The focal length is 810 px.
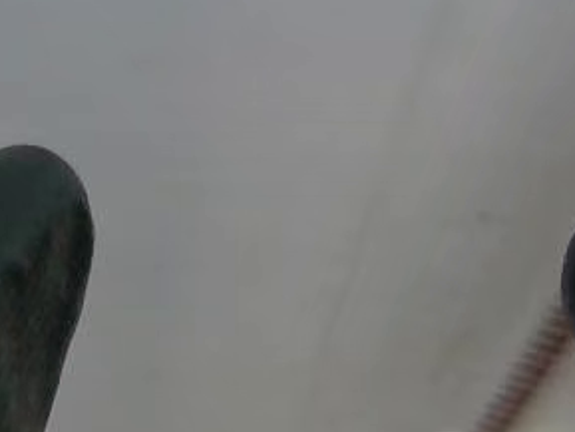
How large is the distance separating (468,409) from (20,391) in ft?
3.124

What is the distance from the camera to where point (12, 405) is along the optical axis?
76 millimetres

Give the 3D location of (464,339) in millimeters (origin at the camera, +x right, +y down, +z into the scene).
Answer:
(191, 132, 880)

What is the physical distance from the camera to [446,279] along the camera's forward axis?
2.649 ft

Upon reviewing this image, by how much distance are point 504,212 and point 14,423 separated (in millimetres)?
745

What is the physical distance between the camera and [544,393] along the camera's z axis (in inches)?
38.62

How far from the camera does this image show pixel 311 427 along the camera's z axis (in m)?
0.865

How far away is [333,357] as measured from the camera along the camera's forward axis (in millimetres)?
809

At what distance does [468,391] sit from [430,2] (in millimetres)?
526

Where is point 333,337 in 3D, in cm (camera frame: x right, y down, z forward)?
(4.4, 11.6, 79.2)

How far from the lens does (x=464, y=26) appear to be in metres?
0.602

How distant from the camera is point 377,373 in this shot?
0.852 m

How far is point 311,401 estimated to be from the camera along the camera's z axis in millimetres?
836

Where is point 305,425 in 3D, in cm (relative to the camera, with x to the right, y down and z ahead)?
(1.9, 21.8, 85.9)

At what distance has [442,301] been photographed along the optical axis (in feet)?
2.707
